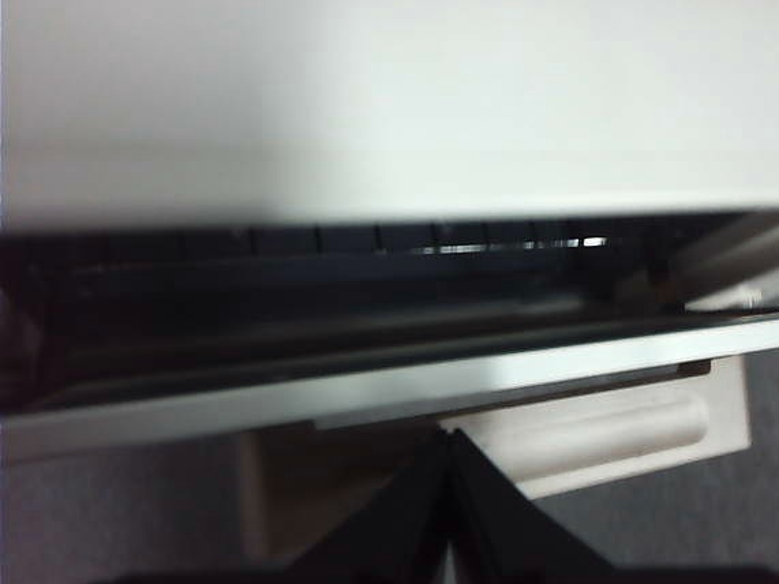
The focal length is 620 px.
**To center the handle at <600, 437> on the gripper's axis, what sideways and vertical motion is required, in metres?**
Go 0.043 metres to the right and 0.022 metres down.

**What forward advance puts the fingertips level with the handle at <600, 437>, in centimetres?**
The handle at <600, 437>: 5.1 centimetres.

